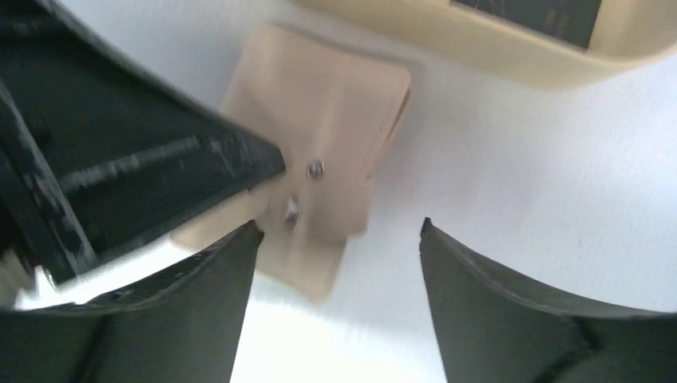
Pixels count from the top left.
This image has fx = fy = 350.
Q: Length of the straight line joining the surface at 465,199 and the surface at 405,145?
Options: 0.027 m | 0.039 m
A: 0.039 m
Q: Length of the straight line joining the surface at 264,262 and the surface at 306,41?
Options: 0.102 m | 0.057 m | 0.185 m
A: 0.102 m
Q: Length of the straight line joining the surface at 568,314 and the surface at 504,144?
Options: 0.254 m | 0.123 m
A: 0.123 m
Q: What's the distance from my viewpoint to the surface at 193,30?
Options: 0.162 m | 0.105 m
A: 0.162 m
Q: Given 0.063 m, is the surface at 264,262 nearer the camera than that?
Options: No | Yes
A: No
Q: From the camera, how far is the surface at 465,199?
Options: 0.165 m | 0.336 m | 0.081 m
A: 0.165 m
Q: Which sits further from the lens, the surface at 405,145 or the surface at 568,314?
Options: the surface at 405,145 | the surface at 568,314
A: the surface at 405,145
